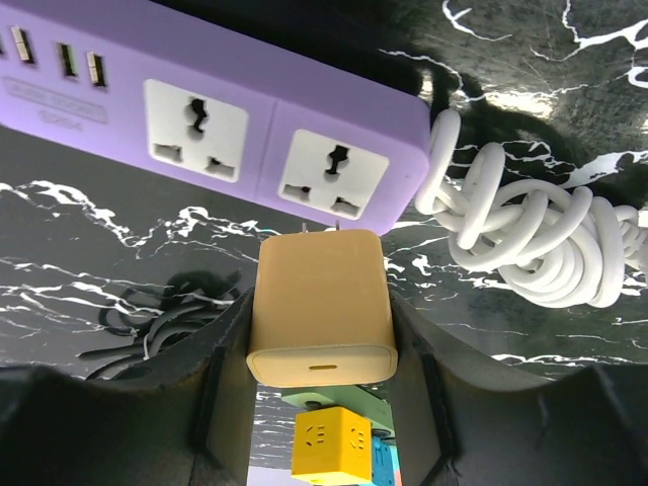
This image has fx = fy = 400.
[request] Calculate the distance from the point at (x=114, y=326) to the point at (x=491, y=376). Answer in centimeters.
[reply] 35 centimeters
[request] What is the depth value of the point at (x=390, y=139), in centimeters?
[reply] 14 centimeters, roughly.
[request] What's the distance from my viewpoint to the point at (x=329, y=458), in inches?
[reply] About 14 inches from the camera.
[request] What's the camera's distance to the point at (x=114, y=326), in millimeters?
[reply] 351 millimeters from the camera.
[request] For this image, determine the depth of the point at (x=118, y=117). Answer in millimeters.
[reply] Depth: 140 millimeters.
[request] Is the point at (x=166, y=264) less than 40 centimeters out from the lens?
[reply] yes
